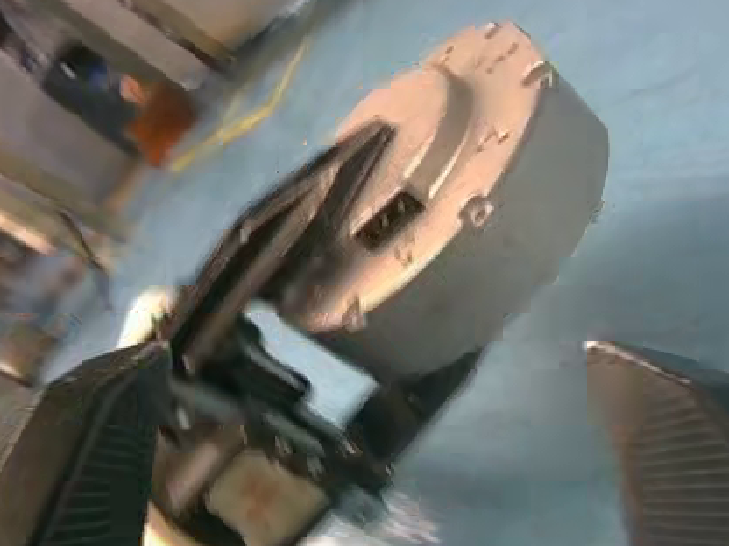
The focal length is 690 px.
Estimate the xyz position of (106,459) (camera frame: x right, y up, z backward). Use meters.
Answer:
(-0.027, -0.020, -0.072)

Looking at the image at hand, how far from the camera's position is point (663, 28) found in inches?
11.71

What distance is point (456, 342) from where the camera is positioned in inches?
5.65

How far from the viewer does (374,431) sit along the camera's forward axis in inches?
7.33

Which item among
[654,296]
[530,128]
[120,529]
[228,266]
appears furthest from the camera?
[654,296]

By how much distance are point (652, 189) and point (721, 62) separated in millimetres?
55

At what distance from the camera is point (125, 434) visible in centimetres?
7.8

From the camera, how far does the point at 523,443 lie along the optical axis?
0.745ft

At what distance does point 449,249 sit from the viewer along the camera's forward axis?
0.129m

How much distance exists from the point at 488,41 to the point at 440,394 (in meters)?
0.086

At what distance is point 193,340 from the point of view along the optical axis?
16.5cm

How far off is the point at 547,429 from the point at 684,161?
10.3 centimetres

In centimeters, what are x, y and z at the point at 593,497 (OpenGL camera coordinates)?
(6.3, -6.2, -19.8)

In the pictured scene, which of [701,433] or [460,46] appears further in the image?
[460,46]

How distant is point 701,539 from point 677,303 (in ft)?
0.494

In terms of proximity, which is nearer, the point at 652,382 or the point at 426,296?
the point at 652,382

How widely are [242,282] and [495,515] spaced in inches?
4.46

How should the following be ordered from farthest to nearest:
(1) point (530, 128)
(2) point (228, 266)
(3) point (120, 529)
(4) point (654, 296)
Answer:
(4) point (654, 296)
(2) point (228, 266)
(1) point (530, 128)
(3) point (120, 529)

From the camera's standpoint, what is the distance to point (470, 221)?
0.129 metres

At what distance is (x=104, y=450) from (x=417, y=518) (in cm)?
18.2

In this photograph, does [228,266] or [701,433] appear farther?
[228,266]

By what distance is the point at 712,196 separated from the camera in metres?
0.230

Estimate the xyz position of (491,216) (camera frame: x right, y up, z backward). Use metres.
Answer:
(0.023, 0.010, -0.129)
